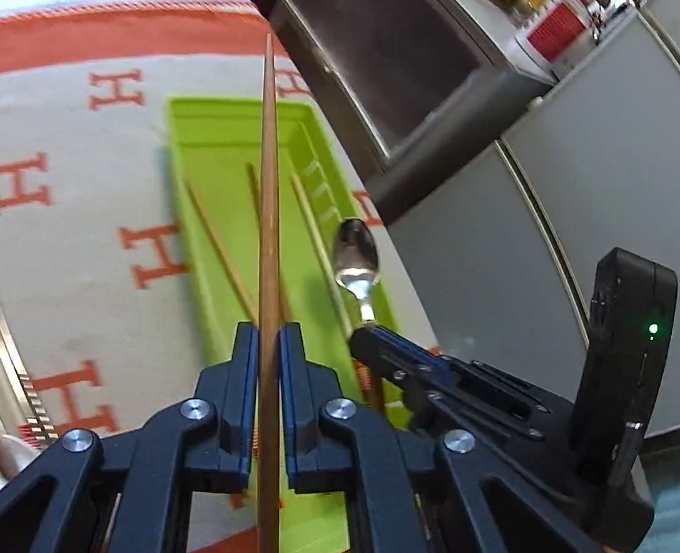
1. please estimate depth for the brown wooden chopstick located at x=269, y=238
12.9 cm
2. how far is it point x=304, y=280 to the brown wooden chopstick located at x=269, y=238
14.6 cm
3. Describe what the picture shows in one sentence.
A black gripper holds a wooden chopstick above a green tray of utensils on a white cloth with orange H-shaped marks, while another black gripper is near a metal spoon.
4. What depth would a depth sensor at the camera report for point x=533, y=309?
58.6 cm
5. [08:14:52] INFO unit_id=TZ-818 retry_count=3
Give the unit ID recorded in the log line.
The unit ID is TZ-818.
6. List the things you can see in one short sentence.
There are chopsticks, a metal spoon, a green tray, a patterned cloth, black grippers and grey cabinet panels.
7. From this vantage point, how far off is point x=520, y=329?
61.4 cm
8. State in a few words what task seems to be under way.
Sorting chopsticks and utensils.
